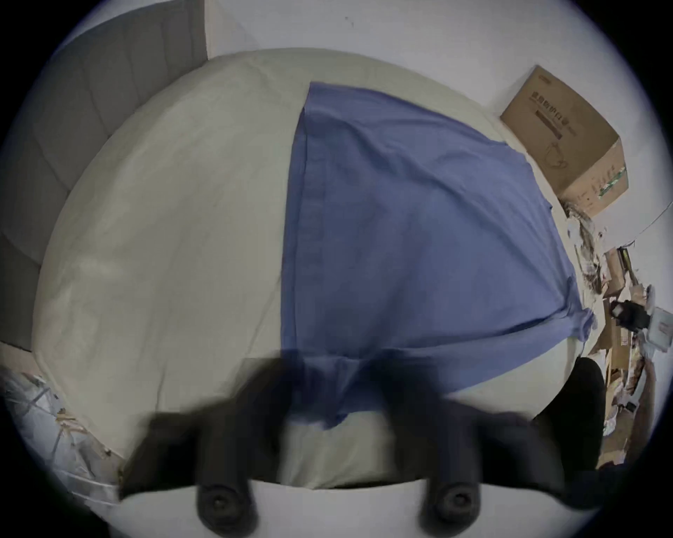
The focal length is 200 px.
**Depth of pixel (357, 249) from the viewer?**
17.1 cm

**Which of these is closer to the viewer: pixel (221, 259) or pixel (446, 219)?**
Pixel (221, 259)

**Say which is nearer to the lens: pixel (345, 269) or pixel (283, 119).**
Pixel (345, 269)

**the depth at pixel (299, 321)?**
14.2 cm

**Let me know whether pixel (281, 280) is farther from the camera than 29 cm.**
No

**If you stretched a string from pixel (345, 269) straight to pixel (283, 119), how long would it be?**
21.5 cm

